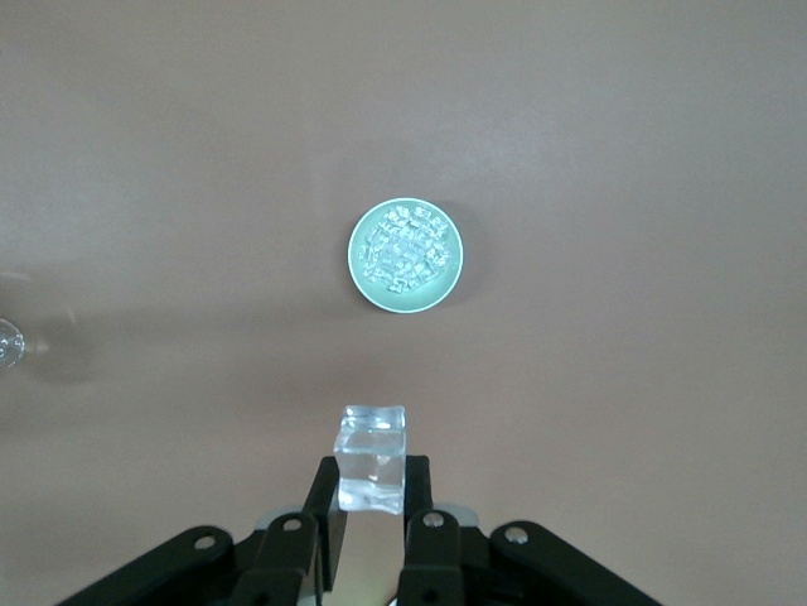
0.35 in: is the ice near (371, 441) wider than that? yes
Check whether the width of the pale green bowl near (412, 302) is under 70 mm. no
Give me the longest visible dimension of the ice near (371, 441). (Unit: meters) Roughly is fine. I'd say 0.03 m.
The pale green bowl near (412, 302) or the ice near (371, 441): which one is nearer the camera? It looks like the ice is nearer.
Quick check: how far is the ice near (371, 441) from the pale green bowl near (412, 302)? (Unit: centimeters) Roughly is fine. I'd say 44 cm.
